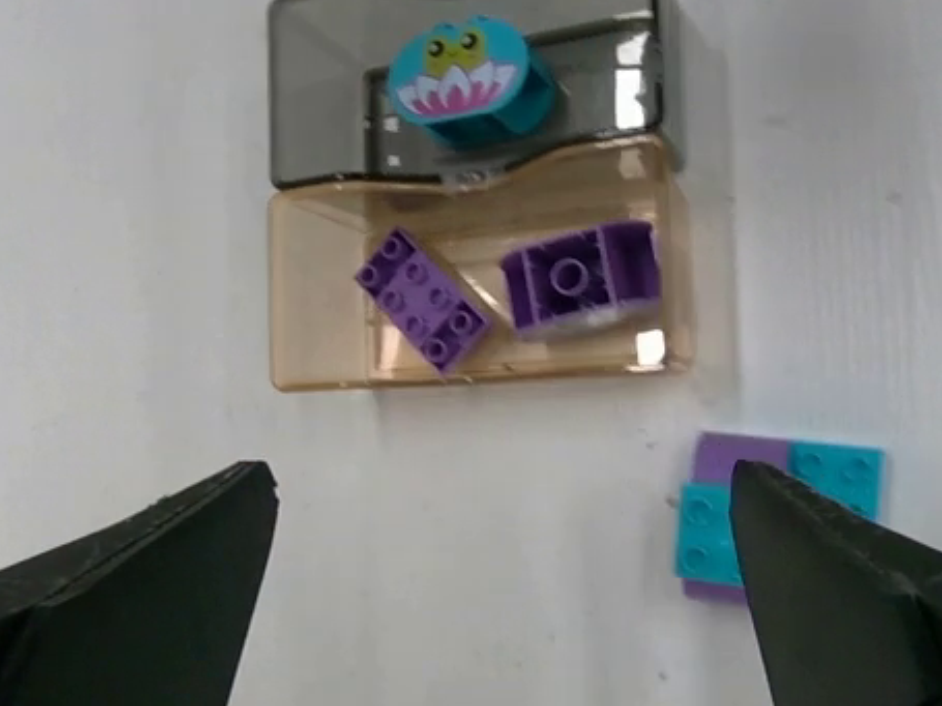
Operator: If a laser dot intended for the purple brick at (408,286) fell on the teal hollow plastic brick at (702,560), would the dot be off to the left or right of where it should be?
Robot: right
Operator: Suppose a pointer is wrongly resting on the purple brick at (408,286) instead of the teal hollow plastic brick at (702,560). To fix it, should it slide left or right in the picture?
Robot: right
